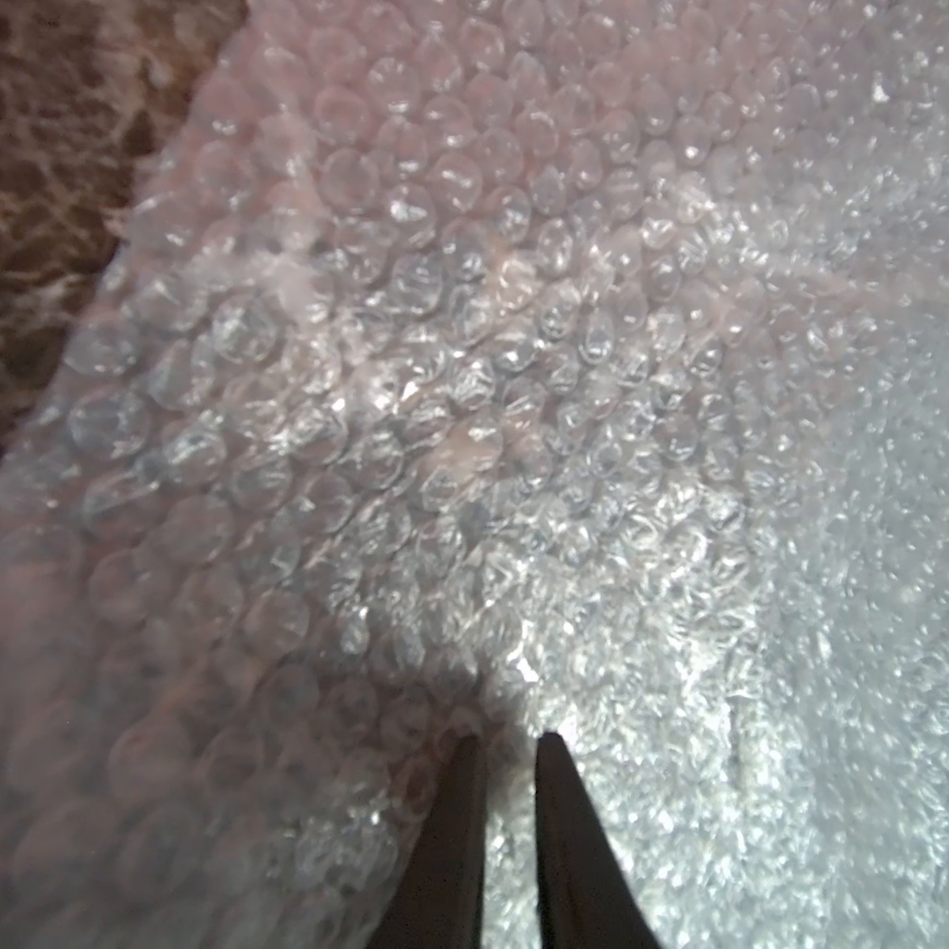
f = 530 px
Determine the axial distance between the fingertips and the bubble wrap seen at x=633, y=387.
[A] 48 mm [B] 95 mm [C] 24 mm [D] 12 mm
[A]
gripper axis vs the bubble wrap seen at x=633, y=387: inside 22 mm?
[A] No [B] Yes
[A]
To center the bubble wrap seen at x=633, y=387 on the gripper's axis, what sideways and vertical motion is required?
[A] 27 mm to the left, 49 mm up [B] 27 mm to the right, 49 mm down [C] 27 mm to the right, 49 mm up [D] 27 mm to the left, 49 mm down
[C]
